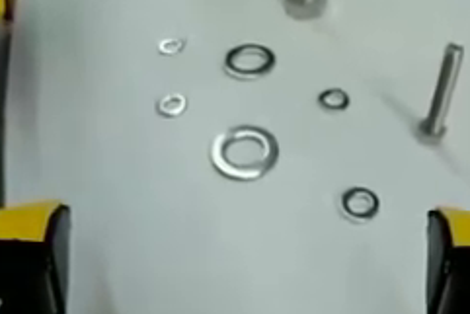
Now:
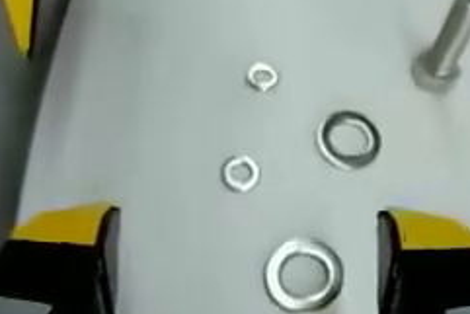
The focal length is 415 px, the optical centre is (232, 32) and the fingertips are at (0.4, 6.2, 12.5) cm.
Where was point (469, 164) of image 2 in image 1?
[352, 51]
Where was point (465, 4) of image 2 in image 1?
out of view
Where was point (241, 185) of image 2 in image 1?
[174, 112]
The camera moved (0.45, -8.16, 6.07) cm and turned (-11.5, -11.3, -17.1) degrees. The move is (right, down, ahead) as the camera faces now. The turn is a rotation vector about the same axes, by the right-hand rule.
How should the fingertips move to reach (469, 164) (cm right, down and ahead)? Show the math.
Same point in image 1: (352, 51)
Lens distortion: too large to triangulate
Depth ≈ 19.6 cm
Right of the camera ≈ 13.2 cm
Down from the camera ≈ 7.4 cm
From the fingertips = (right, down, depth) - fingertips = (13.2, 7.4, 19.6) - (0.4, 6.2, 12.5) = (12.8, 1.2, 7.1) cm
Between the fingers? no
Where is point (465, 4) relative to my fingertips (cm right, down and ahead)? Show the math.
Same point in image 1: out of view, so can't triangulate
Depth ≈ 19.3 cm
Right of the camera ≈ 12.2 cm
Down from the camera ≈ -1.4 cm
From the fingertips = (right, down, depth) - fingertips = (12.2, -1.4, 19.3) - (0.4, 6.2, 12.5) = (11.8, -7.6, 6.8) cm
Between the fingers? no
